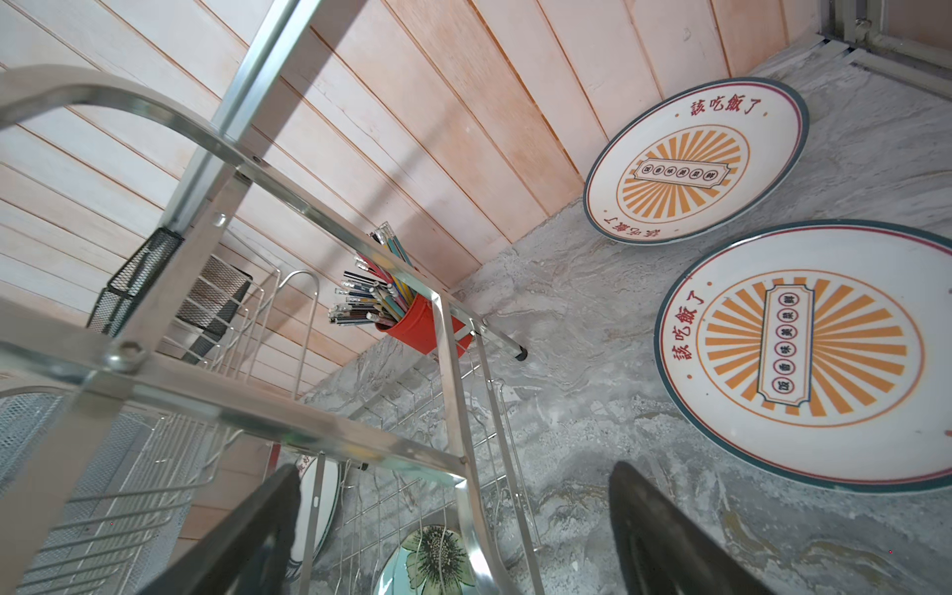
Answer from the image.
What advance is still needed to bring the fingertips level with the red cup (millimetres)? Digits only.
307
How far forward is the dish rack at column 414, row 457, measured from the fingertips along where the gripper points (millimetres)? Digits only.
63
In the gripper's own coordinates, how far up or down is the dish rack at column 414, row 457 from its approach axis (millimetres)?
down: 70
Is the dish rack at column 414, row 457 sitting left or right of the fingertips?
left
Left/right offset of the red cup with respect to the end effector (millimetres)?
left: 47
